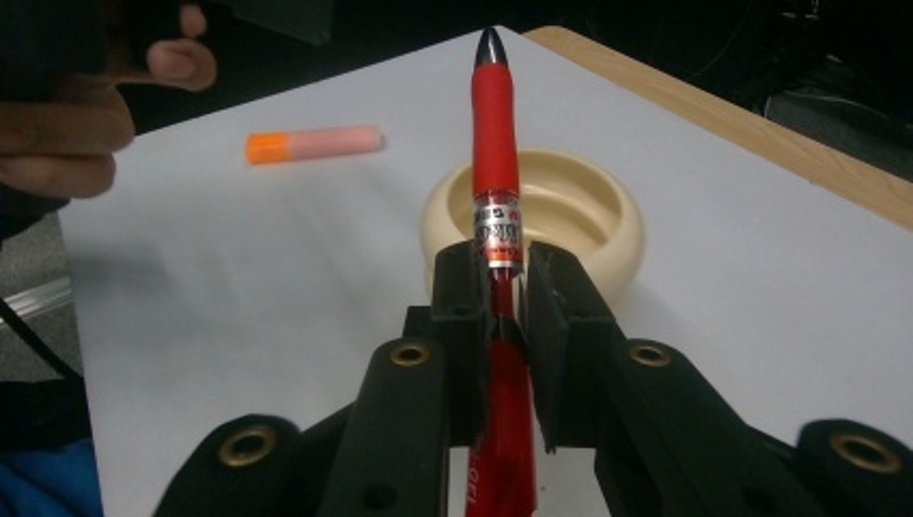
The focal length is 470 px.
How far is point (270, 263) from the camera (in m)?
0.324
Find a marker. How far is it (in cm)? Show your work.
Pixel: (283, 145)
Edge pixels: (245, 149), (381, 137)
Size in pixels = sqrt((381 - 245)^2 + (149 - 137)^2) = 137 px
Physical size: about 11.4 cm
Distance = focal length * physical size / size in pixels = 470 * 11.4 / 137 = 39.1 cm
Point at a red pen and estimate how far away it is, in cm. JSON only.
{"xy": [502, 466], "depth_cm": 7.5}
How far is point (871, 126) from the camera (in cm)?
150.6
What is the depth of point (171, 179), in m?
0.390
